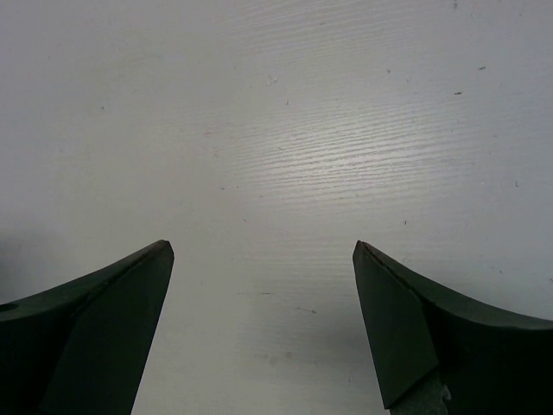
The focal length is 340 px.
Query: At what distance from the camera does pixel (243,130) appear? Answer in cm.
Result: 29.2 centimeters, roughly.
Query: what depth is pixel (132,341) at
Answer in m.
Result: It's roughly 0.110 meters from the lens.
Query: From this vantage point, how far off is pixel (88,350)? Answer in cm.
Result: That's 8.5 centimeters.
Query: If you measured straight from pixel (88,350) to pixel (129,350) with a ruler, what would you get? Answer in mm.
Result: About 25 millimeters apart.
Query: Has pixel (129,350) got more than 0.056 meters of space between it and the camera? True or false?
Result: True
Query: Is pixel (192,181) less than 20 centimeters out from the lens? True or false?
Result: False
